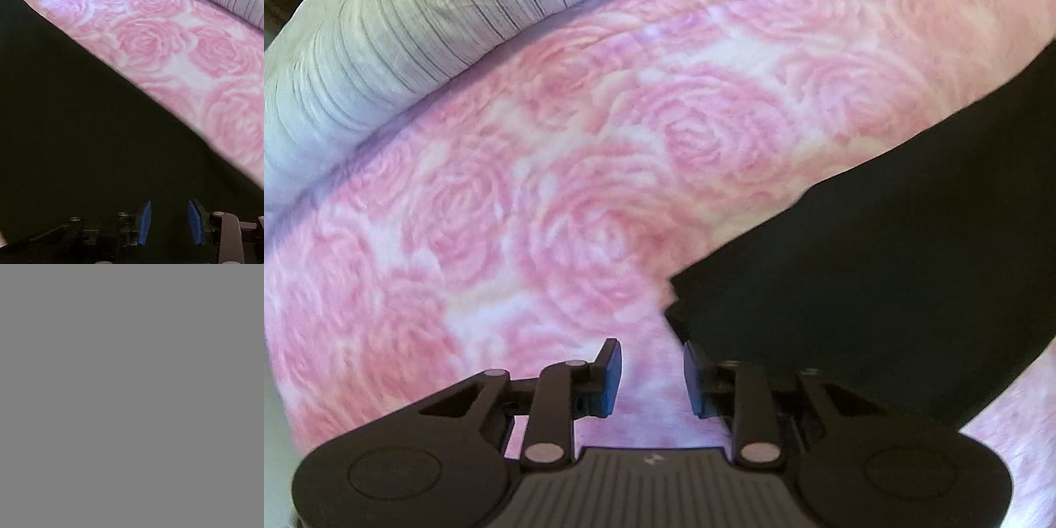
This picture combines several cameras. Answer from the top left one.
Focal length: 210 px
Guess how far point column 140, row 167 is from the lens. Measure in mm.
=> roughly 206 millimeters
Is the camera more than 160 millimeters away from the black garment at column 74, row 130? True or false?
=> true
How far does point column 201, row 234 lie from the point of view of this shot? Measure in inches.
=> roughly 3.3 inches
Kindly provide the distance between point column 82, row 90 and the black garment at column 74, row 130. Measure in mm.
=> roughly 54 millimeters
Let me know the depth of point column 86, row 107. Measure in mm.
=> roughly 237 millimeters
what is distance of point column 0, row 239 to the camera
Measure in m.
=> roughly 0.170 meters
